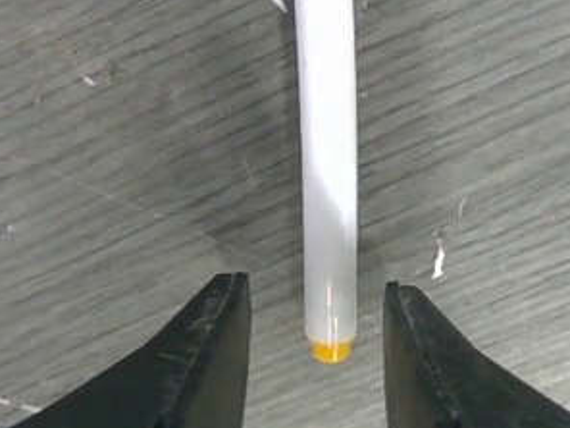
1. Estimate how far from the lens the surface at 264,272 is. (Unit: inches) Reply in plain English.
Close to 6.2 inches.
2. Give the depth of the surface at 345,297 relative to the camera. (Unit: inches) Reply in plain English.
6.0 inches, roughly.
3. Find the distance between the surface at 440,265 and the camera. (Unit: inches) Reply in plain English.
About 6.2 inches from the camera.
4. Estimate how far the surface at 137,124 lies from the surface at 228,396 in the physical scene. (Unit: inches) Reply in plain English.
Estimated: 2.1 inches.
